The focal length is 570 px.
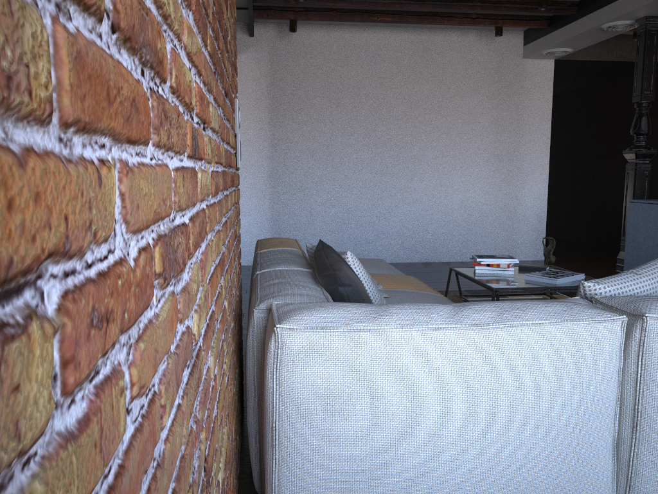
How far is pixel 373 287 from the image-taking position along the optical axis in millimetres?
2505

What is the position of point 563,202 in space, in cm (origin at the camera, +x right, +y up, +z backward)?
(391, 81, -951)

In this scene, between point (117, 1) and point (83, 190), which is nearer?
point (83, 190)

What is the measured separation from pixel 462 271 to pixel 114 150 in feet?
11.9

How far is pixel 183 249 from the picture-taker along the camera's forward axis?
67 cm

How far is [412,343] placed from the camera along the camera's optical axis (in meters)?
1.56

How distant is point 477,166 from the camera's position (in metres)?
6.85

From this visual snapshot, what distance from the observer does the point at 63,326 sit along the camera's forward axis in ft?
0.87

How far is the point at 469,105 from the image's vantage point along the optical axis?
6.74 metres

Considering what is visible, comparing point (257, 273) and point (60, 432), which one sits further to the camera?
point (257, 273)

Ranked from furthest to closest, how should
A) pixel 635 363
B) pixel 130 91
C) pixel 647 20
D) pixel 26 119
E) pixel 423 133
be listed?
pixel 423 133
pixel 647 20
pixel 635 363
pixel 130 91
pixel 26 119

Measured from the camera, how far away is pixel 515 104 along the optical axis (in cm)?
681

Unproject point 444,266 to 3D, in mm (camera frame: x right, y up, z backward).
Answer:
(1342, -184, -6592)

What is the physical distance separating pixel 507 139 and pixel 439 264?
171 centimetres

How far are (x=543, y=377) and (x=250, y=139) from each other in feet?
17.7

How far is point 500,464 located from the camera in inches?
62.1

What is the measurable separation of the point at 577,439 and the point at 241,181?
538 centimetres

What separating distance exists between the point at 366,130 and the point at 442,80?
1069 mm

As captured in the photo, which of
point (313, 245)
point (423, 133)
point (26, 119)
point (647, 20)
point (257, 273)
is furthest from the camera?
point (423, 133)

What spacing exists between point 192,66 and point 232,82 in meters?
1.24

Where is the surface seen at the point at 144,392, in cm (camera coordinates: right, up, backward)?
(-14, -11, -44)

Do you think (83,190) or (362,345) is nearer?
(83,190)

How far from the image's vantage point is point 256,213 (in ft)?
21.7
